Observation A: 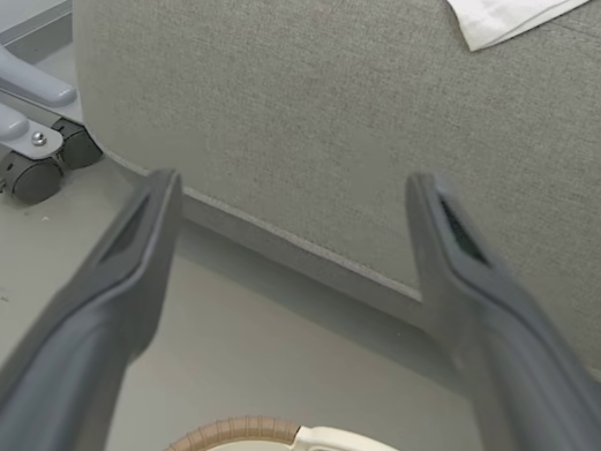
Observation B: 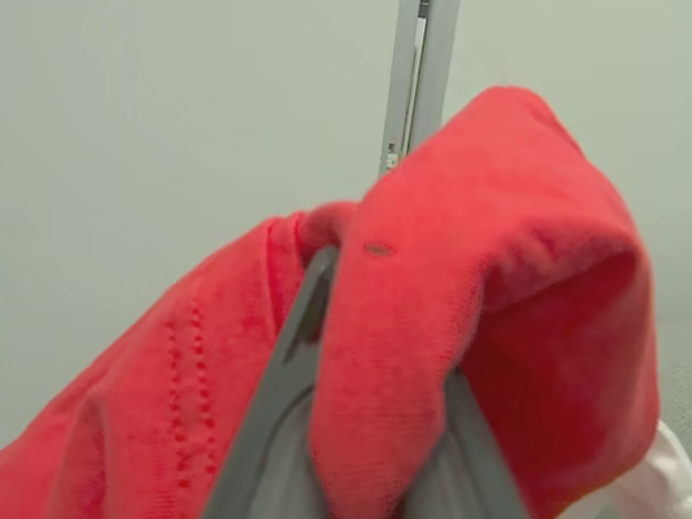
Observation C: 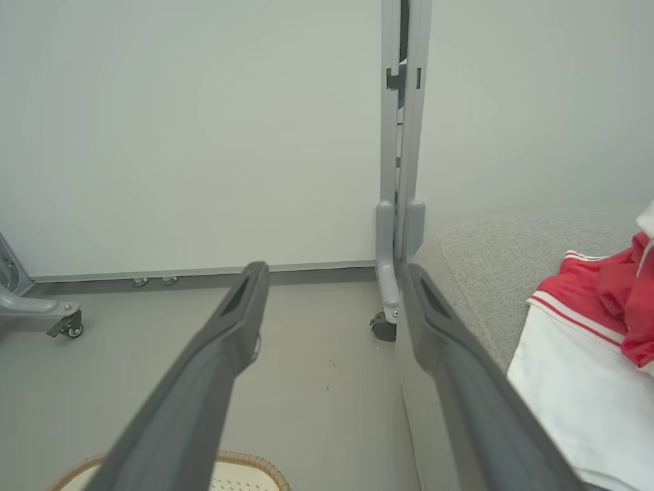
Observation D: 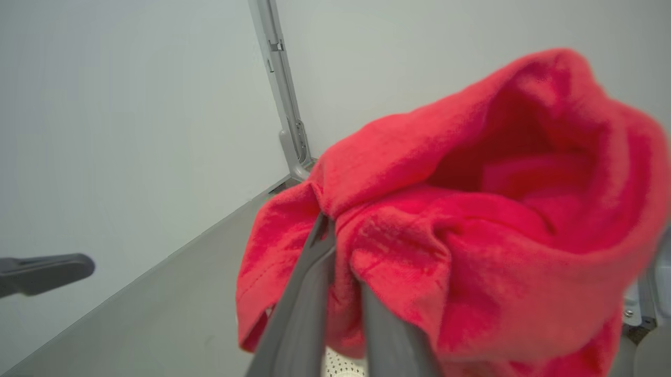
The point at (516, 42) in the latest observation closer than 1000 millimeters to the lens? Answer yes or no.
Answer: Yes
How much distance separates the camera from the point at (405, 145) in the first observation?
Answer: 343 millimeters
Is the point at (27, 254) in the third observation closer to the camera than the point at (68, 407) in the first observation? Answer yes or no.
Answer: No
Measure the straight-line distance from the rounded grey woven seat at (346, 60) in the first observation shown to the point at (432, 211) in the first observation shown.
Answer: 250 millimeters
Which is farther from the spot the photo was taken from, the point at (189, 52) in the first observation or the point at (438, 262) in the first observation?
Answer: The point at (189, 52) in the first observation
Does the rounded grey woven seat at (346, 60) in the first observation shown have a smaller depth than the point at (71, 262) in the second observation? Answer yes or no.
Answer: Yes
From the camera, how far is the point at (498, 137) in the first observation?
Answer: 319 millimeters
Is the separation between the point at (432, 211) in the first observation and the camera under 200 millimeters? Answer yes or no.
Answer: Yes
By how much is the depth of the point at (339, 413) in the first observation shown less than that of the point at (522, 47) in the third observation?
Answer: 103 millimeters
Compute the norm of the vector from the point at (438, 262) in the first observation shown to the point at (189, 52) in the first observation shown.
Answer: 319 millimeters
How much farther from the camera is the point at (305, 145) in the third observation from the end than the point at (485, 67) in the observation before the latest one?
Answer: 167 millimeters
